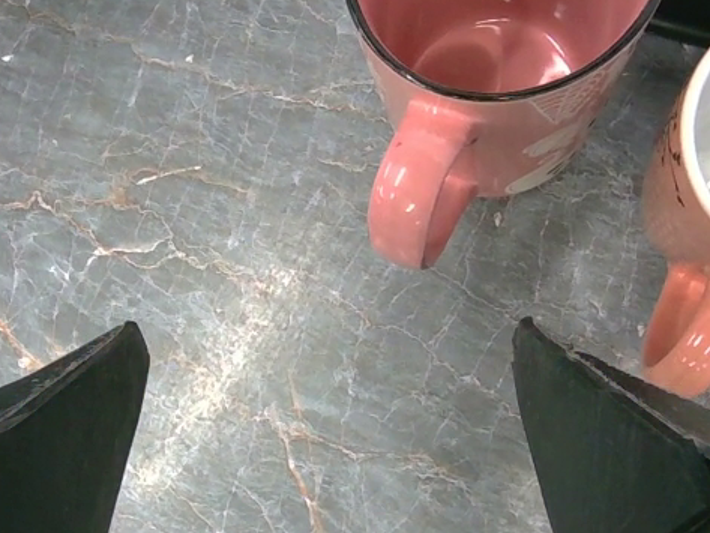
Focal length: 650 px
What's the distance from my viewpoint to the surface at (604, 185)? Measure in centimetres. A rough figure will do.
28 cm
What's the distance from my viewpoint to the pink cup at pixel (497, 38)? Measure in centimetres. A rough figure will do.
28 cm
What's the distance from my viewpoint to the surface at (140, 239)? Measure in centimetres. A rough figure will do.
31 cm
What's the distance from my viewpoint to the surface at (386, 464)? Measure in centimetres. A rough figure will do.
28 cm
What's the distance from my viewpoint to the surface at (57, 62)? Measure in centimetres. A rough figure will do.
33 cm
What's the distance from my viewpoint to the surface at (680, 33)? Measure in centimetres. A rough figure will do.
27 cm
